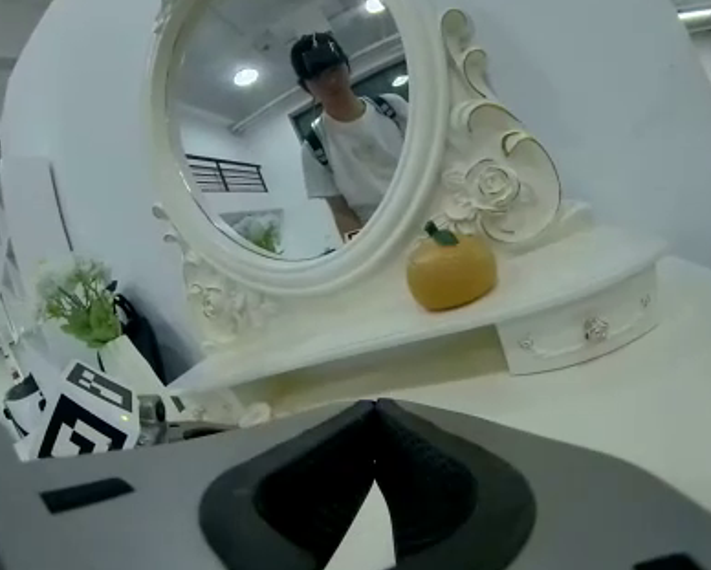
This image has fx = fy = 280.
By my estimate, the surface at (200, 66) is sixteen inches from the camera.
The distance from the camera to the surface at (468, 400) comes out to eleven inches.
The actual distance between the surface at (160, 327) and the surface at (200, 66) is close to twenty-seven inches.
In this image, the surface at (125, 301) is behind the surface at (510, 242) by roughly seventeen inches.
